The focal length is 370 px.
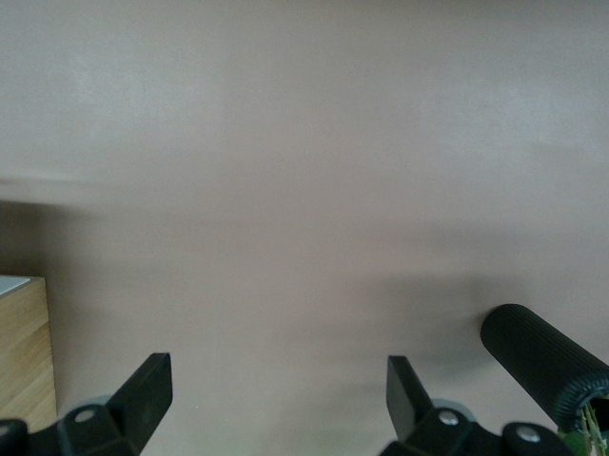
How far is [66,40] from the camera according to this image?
19.43 inches

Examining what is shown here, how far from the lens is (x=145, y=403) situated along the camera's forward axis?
0.413 feet

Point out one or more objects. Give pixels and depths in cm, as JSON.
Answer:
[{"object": "box", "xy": [24, 361], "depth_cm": 53.7}, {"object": "black ribbed cylinder", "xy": [537, 366], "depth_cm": 47.5}]

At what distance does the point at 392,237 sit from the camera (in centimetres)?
57.0

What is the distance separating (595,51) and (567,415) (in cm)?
48.8

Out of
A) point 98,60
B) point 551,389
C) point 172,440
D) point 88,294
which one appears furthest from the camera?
point 172,440

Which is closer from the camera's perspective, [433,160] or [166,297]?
[433,160]

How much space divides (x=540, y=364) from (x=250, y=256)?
1.387 feet

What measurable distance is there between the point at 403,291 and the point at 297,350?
0.656 ft

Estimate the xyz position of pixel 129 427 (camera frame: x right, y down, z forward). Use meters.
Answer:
(-0.056, 0.063, 0.116)

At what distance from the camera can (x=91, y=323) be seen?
0.588m

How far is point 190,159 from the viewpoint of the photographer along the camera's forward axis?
0.534 metres

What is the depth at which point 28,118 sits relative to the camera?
0.515m

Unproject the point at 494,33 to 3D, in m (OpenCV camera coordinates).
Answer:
(0.260, -0.273, 0.507)

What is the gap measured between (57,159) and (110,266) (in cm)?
17.4

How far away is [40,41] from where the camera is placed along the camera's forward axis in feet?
1.618

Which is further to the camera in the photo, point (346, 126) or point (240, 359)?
point (240, 359)

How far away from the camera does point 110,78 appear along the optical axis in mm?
506
